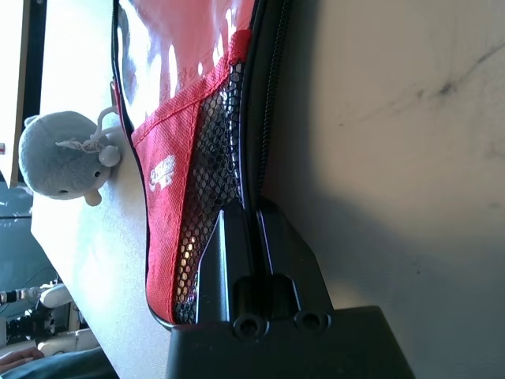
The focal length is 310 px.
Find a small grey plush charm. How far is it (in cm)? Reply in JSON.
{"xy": [67, 155], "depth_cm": 26.2}
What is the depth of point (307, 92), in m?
0.14
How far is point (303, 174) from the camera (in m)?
0.14
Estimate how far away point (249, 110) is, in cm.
12.0
